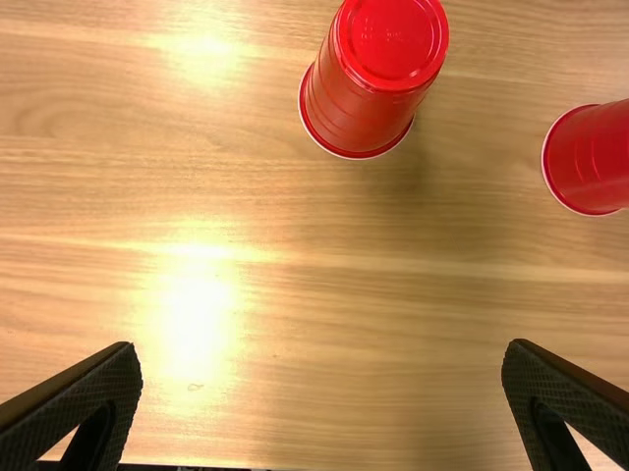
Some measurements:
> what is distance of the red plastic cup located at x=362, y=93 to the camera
21.4cm
